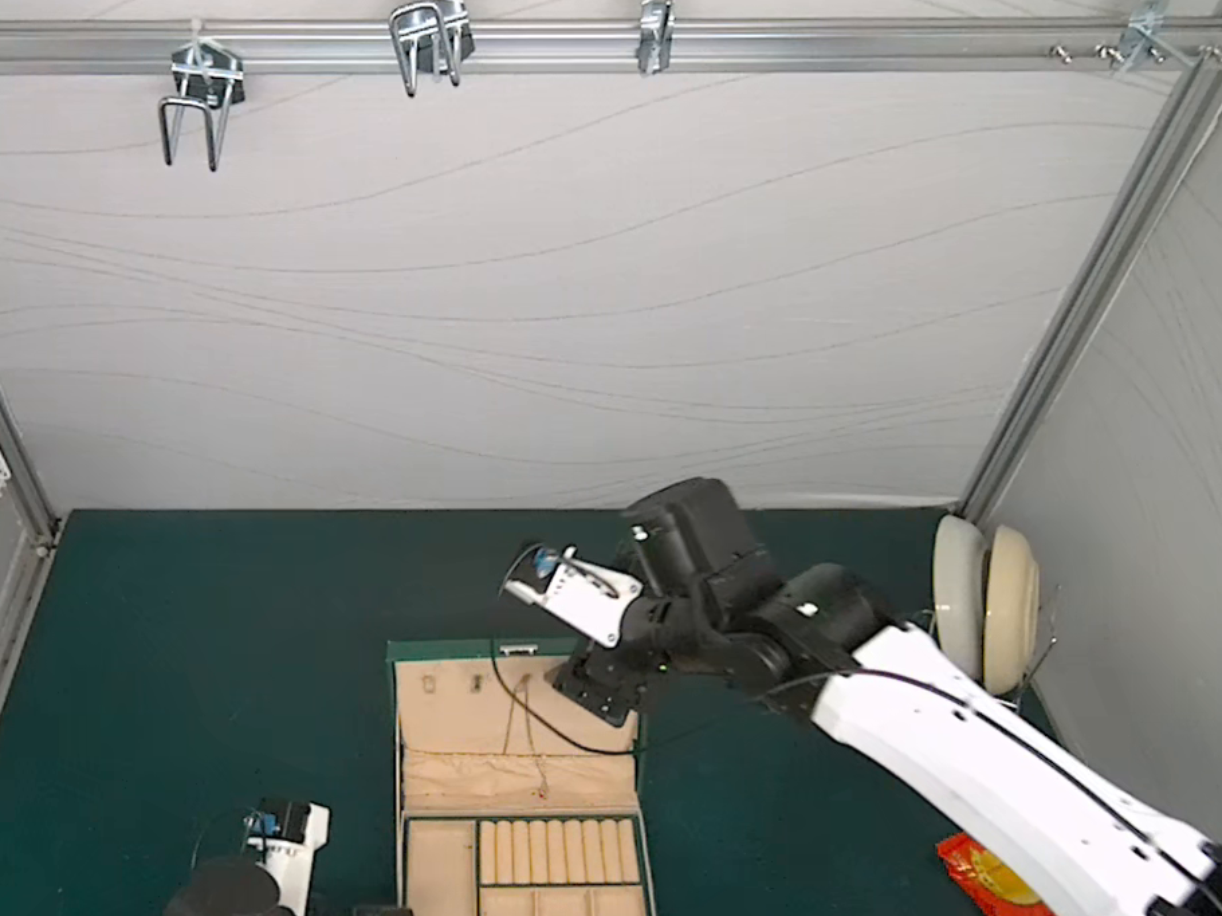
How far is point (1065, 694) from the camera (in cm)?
111.7
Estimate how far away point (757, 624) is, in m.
0.55
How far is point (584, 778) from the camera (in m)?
0.92
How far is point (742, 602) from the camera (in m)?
0.59
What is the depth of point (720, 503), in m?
0.59
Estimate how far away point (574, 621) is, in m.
0.69
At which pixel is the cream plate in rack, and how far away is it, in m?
(1012, 574), 0.951 m
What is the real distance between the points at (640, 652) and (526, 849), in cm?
30.4
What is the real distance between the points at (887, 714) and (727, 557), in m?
0.13
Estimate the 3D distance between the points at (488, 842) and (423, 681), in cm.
16.1
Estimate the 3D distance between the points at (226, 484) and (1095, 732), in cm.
104.6
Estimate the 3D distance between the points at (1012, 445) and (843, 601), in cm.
77.5
